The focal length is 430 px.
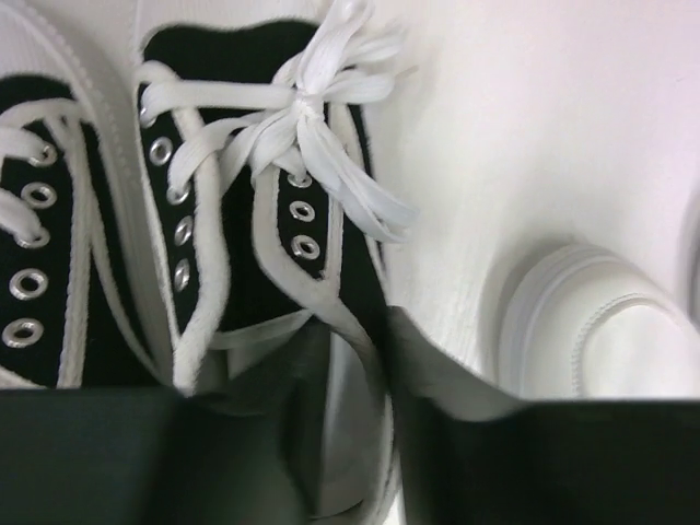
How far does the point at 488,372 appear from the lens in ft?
0.683

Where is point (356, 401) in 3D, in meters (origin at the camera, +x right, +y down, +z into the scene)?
(0.000, 0.044, 0.136)

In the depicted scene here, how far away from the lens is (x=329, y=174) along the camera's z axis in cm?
13.9

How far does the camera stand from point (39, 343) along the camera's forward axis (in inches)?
4.59

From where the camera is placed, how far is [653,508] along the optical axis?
0.094ft

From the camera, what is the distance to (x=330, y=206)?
140mm

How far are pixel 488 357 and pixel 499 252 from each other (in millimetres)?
52

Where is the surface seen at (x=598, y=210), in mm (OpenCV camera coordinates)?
(121, -26, 212)

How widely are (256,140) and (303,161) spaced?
0.016 meters

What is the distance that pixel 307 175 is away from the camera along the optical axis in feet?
0.473

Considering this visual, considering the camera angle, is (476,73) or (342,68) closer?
(342,68)

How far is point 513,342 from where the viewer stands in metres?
0.189

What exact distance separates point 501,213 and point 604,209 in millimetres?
53

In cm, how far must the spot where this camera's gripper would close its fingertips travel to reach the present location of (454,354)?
7.9

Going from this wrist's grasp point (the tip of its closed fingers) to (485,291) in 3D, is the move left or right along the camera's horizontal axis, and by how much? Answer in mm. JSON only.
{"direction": "right", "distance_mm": 62}

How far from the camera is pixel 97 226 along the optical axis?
0.150 metres

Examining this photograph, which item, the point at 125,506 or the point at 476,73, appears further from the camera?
the point at 476,73

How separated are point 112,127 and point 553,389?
0.207m

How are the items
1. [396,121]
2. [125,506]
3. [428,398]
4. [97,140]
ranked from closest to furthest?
[125,506], [428,398], [97,140], [396,121]

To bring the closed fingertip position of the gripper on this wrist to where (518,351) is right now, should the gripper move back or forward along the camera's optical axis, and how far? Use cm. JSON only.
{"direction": "forward", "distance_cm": 3.6}

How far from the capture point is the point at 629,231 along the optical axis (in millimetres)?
213

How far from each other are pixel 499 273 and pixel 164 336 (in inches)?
6.10

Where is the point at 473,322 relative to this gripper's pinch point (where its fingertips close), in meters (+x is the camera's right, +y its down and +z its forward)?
(0.056, 0.009, 0.059)

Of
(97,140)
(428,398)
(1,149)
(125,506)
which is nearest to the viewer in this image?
(125,506)

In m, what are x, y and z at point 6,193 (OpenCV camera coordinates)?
(-0.104, -0.021, 0.125)

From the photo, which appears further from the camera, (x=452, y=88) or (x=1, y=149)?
(x=452, y=88)

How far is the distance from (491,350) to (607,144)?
0.387 feet
